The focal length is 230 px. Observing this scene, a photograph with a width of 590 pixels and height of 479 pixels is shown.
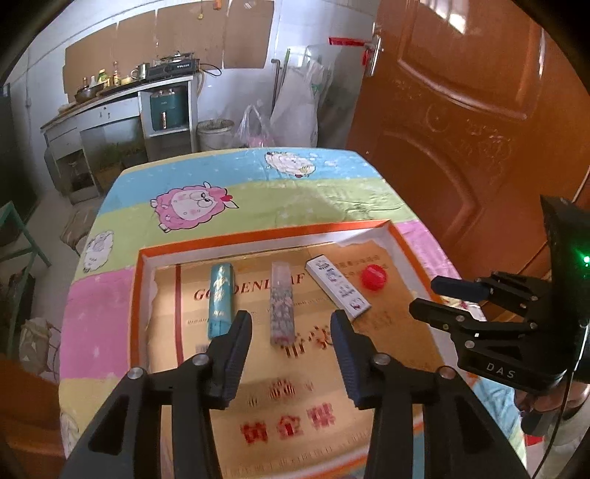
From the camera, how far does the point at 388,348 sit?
0.20m

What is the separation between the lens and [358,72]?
3.171 feet

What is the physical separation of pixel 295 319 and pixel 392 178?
0.69m

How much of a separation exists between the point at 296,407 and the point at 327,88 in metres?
1.60

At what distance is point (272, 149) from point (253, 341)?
15.25 inches

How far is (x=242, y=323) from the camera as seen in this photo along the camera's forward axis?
0.350ft

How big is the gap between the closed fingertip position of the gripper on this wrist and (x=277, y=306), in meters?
0.06

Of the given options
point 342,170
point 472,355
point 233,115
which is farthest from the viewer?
point 233,115

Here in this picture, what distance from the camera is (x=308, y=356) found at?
0.595 feet

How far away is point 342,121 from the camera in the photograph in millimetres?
1203

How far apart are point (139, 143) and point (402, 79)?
1687 millimetres

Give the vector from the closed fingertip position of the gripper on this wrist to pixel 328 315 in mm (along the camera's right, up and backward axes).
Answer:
(34, -21, -78)

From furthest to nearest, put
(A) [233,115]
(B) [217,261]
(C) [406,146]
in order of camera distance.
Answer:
(A) [233,115] > (C) [406,146] > (B) [217,261]

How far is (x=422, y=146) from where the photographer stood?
0.53 metres

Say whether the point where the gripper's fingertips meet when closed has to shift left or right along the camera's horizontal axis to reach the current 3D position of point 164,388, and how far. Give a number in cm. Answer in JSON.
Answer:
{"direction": "left", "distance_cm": 4.7}

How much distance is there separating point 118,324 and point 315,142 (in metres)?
1.37

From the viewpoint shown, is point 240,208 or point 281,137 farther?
point 281,137

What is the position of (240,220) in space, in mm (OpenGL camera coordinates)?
(-67, 47, -283)

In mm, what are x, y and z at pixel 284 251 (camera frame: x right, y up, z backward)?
(-10, 7, -255)

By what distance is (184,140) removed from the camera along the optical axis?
50.31 inches

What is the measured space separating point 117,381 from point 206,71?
1884mm

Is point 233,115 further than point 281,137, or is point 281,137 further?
point 233,115

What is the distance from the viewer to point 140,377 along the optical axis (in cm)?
6.1

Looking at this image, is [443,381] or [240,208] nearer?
[443,381]

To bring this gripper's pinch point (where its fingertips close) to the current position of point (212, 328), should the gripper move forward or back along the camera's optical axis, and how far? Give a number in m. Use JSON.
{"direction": "forward", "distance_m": 0.042}

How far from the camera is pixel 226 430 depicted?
0.13 meters

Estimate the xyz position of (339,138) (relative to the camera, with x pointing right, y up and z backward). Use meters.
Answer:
(0.293, 0.745, -1.257)
